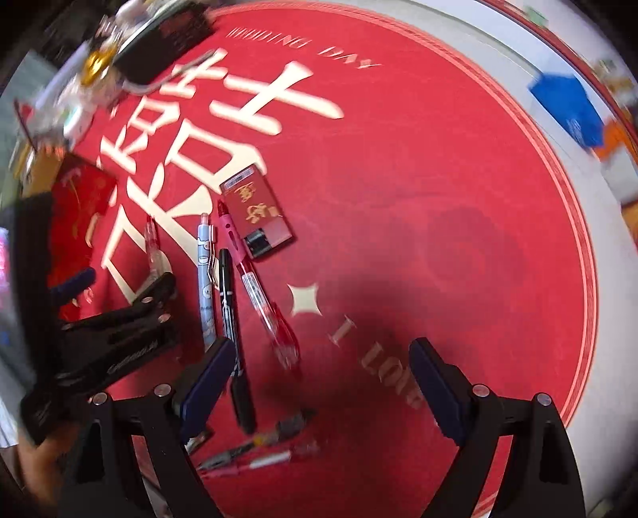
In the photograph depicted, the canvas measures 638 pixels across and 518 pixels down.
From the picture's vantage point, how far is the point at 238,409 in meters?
0.15

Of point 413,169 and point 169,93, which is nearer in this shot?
point 413,169

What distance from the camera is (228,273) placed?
16.8 centimetres

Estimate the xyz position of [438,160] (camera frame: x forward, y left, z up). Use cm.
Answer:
(16.3, -9.1, 8.8)

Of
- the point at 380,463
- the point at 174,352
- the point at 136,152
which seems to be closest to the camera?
the point at 380,463

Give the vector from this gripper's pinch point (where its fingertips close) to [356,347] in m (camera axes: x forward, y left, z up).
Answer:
(0.027, -0.022, -0.014)

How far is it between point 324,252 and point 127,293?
194 mm

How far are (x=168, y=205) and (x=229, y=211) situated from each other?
77mm

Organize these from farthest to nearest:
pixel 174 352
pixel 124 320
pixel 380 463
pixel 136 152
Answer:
1. pixel 136 152
2. pixel 174 352
3. pixel 380 463
4. pixel 124 320

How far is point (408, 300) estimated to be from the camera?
15.6cm

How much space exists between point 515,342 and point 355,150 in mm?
196

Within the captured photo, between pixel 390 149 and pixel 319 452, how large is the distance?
239 millimetres

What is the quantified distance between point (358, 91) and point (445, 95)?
86 mm

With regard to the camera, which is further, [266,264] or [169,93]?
[169,93]

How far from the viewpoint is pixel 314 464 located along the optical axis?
15.0 centimetres

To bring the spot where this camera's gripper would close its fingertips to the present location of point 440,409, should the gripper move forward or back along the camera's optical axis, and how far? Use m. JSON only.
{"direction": "back", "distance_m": 0.055}

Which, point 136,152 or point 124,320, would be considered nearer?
point 124,320

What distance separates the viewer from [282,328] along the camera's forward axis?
163 mm

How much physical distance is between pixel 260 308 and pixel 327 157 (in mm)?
122

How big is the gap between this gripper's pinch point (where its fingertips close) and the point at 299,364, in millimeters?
44

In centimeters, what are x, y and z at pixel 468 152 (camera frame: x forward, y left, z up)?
(16.1, -12.2, 10.0)

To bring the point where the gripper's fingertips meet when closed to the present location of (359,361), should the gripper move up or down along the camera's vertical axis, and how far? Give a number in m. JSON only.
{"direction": "down", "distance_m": 0.023}

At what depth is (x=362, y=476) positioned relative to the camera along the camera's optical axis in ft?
0.47

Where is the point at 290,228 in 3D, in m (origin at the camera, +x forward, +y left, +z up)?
(0.170, 0.022, 0.030)

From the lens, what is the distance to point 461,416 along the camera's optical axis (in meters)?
0.06

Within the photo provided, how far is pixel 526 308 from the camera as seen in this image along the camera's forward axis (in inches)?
5.65

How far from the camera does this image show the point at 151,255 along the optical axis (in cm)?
18.2
